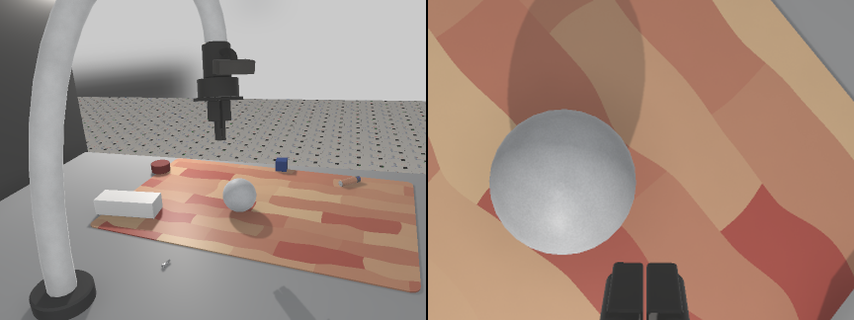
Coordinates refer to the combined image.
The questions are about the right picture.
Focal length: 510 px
The ball relative to the end effector axis, up/down, as seen from the wrist camera?
Answer: 0.5 cm up
Does the ball sit on the left-hand side of the gripper in this picture?
Answer: yes
Tell me how much farther the gripper must advance to line up with the ball.
Answer: around 8.1 cm
